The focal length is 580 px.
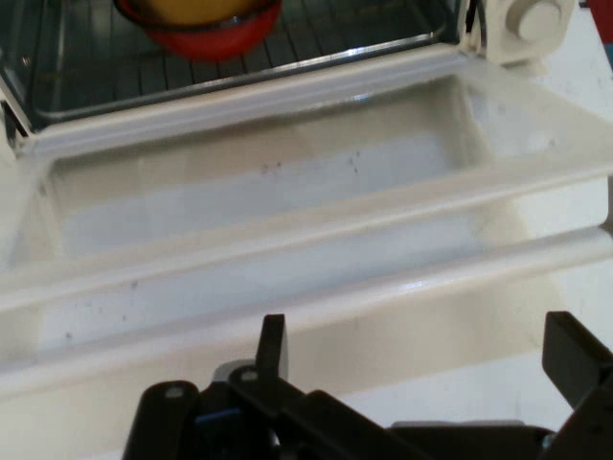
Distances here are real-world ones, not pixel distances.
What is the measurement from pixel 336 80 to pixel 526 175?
0.239 metres

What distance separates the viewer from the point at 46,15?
605 millimetres

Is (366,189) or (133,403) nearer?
(133,403)

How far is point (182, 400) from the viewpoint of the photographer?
0.393 feet

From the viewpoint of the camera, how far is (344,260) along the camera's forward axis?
0.445m

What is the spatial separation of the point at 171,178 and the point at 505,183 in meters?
0.311

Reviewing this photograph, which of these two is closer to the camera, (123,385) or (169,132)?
(123,385)

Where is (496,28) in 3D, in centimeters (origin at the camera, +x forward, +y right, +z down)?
(48.7, 15.8, -16.8)

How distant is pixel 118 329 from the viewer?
427mm

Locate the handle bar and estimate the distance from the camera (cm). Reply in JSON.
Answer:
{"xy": [288, 307], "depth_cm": 31.9}

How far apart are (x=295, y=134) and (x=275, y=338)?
1.293 ft

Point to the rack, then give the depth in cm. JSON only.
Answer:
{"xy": [335, 43], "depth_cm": 55.3}

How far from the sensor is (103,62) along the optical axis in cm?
57.2

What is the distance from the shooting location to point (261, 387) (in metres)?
0.125

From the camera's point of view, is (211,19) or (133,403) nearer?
(133,403)

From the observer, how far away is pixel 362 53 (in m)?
0.525

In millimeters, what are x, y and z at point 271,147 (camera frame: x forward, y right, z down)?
(527, -32, -75)

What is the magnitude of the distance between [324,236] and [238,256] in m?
0.044

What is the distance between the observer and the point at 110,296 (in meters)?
0.445
